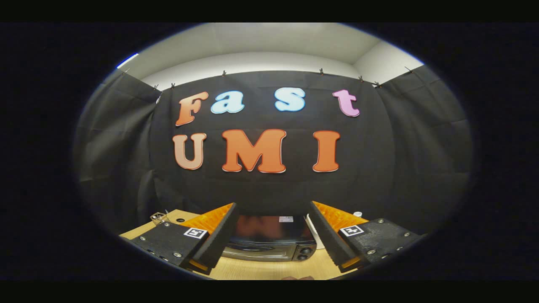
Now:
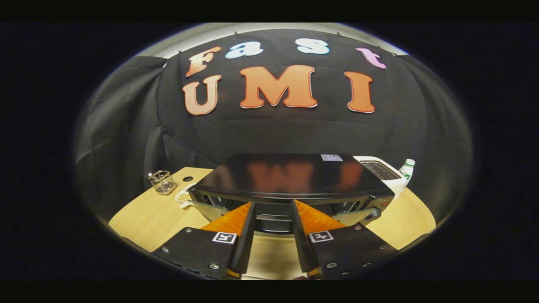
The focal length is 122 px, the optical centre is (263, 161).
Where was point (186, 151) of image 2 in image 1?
[175, 193]
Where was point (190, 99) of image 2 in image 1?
[179, 152]
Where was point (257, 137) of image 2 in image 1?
[234, 196]
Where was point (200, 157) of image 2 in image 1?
[187, 201]
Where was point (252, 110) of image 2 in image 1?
[232, 173]
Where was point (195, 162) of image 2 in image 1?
[183, 204]
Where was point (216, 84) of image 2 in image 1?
[202, 143]
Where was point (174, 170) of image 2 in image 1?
[167, 209]
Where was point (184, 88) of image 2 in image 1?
[174, 139]
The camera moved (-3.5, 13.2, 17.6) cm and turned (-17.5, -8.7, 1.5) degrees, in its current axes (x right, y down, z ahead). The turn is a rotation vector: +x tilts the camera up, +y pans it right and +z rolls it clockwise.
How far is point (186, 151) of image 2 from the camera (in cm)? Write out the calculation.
In image 1: (175, 193)
Lens distortion: too large to triangulate
Depth by eye ≈ 78.0 cm
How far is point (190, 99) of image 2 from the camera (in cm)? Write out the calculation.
In image 1: (179, 152)
Lens distortion: too large to triangulate
Depth by eye ≈ 60.8 cm
